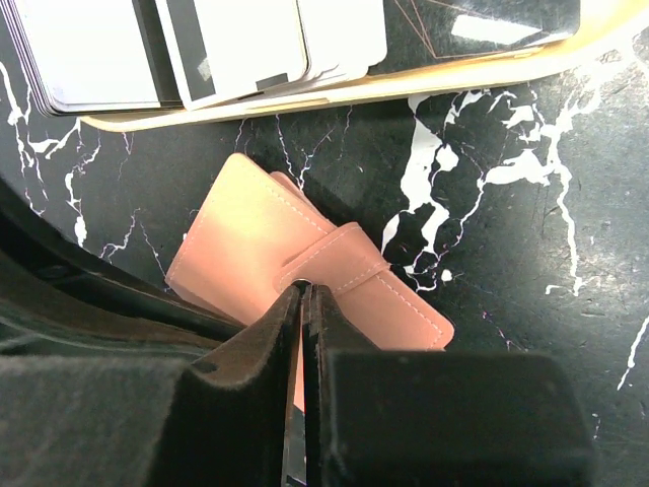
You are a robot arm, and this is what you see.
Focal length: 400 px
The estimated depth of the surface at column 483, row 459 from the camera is 29 mm.
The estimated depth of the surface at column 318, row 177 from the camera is 156 mm.
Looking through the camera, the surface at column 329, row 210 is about 159 mm away.
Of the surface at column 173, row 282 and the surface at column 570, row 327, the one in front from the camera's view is the surface at column 570, row 327.
